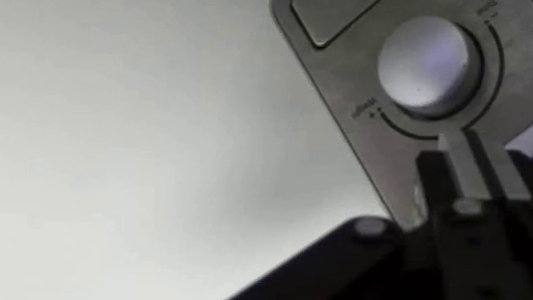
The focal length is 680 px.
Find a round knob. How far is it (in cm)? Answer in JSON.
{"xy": [427, 60], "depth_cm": 20.8}
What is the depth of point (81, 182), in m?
0.33
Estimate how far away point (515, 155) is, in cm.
15.7
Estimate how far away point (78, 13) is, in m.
0.25
